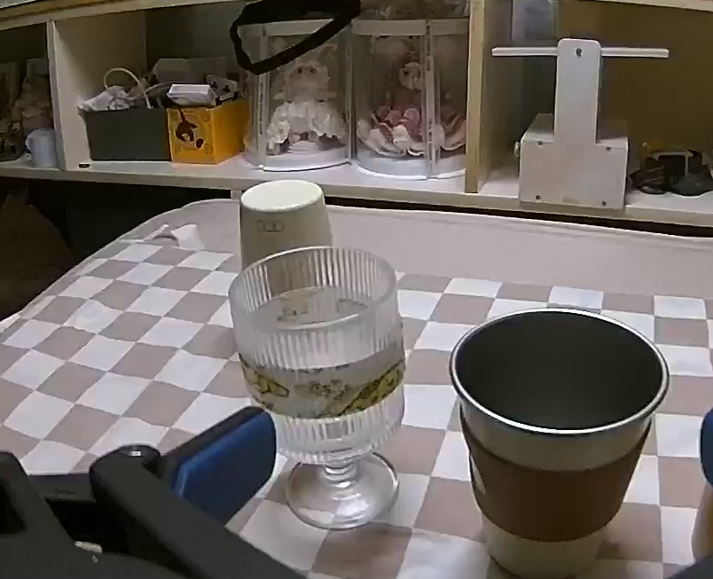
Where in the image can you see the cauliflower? not in frame
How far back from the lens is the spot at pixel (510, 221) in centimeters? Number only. 77.6
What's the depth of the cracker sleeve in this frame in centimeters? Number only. cracker sleeve not visible
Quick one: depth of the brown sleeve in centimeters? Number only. 23.4
